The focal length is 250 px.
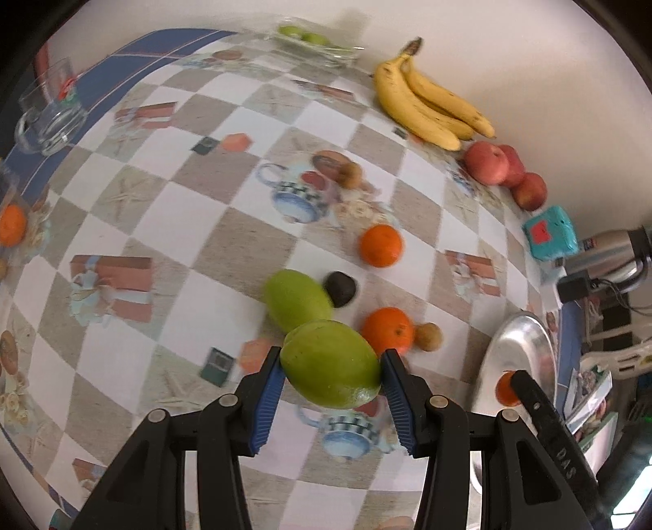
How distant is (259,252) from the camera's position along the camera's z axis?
0.616 feet

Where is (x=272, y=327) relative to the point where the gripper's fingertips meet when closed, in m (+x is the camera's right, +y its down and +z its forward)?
(-0.041, -0.005, 0.046)

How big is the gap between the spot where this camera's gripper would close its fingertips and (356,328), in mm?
70

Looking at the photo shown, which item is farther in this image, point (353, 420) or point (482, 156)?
point (482, 156)

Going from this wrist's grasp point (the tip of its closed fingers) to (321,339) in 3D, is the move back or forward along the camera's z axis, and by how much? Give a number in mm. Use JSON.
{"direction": "back", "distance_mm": 30}

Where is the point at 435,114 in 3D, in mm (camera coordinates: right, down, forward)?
(159, -260, 286)

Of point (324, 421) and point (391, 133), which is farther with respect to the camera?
point (391, 133)

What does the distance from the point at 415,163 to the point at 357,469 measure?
333mm

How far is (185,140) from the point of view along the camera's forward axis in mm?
187

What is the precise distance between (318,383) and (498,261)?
1.005 ft

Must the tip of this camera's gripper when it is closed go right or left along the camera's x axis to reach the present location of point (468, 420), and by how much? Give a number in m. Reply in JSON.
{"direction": "right", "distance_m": 0.049}

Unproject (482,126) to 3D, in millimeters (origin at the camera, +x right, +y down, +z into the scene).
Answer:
(243, -257, 283)

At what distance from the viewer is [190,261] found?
0.551ft

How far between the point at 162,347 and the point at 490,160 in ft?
1.441

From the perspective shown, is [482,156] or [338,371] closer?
[338,371]

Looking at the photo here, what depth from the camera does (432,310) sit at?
22.7cm

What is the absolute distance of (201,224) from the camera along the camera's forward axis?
0.582ft

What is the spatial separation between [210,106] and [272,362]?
10.94 inches

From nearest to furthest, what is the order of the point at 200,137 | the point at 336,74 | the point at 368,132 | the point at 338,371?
the point at 338,371 < the point at 200,137 < the point at 368,132 < the point at 336,74

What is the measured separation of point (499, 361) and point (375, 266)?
20.3 cm

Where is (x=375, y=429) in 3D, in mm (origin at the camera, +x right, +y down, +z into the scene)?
(38, 116, 180)

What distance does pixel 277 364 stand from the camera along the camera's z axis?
0.105m

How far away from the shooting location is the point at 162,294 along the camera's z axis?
155mm

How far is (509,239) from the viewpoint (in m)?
0.309

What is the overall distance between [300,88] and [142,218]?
252 mm

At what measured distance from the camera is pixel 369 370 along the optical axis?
0.104m

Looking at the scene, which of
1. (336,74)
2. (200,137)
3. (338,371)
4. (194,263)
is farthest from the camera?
(336,74)
